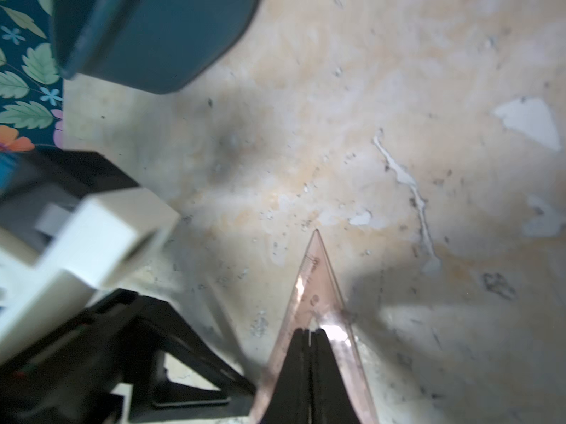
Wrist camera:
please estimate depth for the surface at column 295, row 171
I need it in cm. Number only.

12.9

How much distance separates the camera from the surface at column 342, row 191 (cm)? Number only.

11.1

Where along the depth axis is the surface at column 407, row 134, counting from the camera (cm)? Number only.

9.2

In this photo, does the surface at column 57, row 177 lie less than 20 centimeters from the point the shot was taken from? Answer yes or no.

Yes

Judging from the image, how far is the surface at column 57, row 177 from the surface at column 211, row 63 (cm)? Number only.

12.1

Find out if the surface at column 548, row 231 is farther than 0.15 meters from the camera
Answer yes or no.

No

